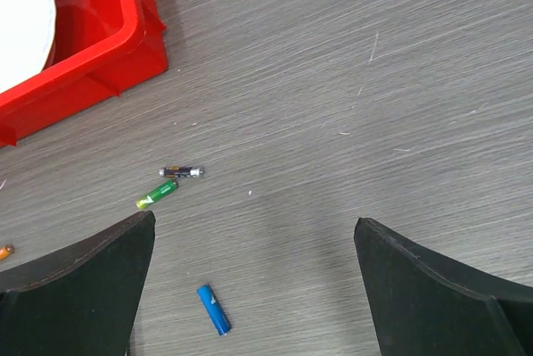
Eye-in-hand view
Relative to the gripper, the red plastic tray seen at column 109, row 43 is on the left.
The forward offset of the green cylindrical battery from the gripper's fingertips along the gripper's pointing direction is 12.3 centimeters.
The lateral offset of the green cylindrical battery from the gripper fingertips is 8.1 centimeters left.
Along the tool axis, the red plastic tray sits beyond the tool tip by 18.8 centimeters.
